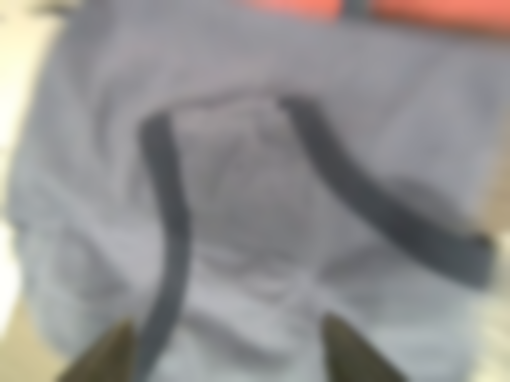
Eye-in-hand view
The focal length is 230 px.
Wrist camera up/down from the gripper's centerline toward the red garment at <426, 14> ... up
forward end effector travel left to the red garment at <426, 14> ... 9.1 centimeters
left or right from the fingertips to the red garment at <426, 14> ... right
